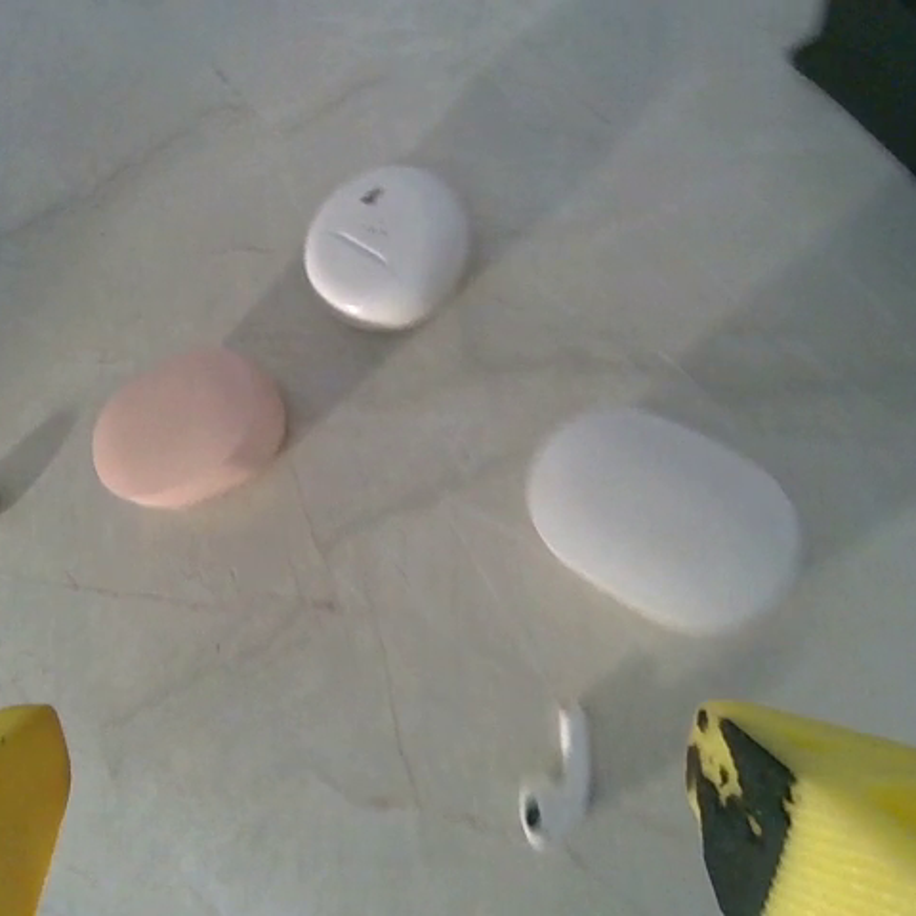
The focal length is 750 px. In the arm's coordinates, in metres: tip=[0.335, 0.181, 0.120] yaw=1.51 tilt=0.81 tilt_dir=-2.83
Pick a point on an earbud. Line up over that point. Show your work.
Earbud: pixel (552, 802)
Going straight down, the gripper lands at: (527, 708)
Offset right in the image ≈ 0.006 m
Offset up in the image ≈ -0.021 m
Image right, in the arm's axes = (cos(yaw), sin(yaw)) = (cos(1.51), sin(1.51)) = (0.061, 0.998)
Image up, in the arm's axes = (-sin(yaw), cos(yaw)) = (-0.998, 0.061)
Move = offset right × image right + offset up × image up = 0.006 × (0.061, 0.998) + (-0.021) × (-0.998, 0.061) = (0.021, 0.005) m
New position = tip + move = (0.335, 0.181) + (0.021, 0.005) = (0.356, 0.186) m
Distance to move = √(0.021² + 0.005²) = 0.022 m
Lined up to begin with (within 0.02 m)? 0.022 ≥ 0.02, so no
